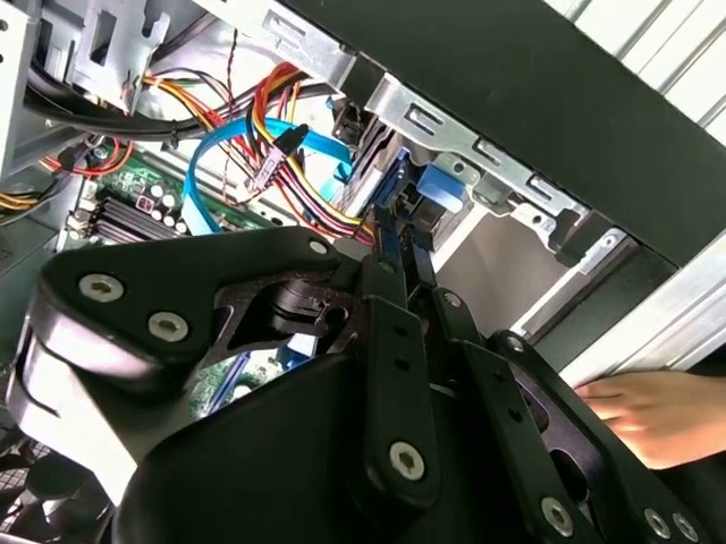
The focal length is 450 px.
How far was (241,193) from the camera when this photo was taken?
1.049ft

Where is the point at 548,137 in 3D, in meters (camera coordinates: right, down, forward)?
(0.056, -0.039, 0.133)

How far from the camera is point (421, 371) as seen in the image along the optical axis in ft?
0.28

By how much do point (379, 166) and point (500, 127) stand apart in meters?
0.06

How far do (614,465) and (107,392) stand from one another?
93 millimetres

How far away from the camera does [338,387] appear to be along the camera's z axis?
3.22 inches

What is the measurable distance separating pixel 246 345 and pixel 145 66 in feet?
0.66

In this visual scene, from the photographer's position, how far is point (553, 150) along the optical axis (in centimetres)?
13.5

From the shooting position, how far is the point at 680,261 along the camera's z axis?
153mm

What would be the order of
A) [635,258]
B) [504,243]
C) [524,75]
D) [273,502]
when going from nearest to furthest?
[273,502] → [524,75] → [635,258] → [504,243]

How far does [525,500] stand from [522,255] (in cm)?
18.2

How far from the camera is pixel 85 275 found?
0.232ft

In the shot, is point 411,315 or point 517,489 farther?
point 411,315

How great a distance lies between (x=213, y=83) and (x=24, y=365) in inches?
9.53

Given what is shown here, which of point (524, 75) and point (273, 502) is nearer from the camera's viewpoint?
point (273, 502)

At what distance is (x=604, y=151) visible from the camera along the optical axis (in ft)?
0.44

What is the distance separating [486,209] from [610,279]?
51 millimetres

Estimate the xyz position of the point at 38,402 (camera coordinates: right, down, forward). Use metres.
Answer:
(-0.054, 0.022, 0.075)

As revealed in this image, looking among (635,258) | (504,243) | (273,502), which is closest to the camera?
(273,502)

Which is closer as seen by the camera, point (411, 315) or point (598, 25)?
point (411, 315)

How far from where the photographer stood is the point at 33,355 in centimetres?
7.0

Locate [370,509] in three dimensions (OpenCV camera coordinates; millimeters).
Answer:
(1, 33, 61)

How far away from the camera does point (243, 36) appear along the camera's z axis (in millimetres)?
270
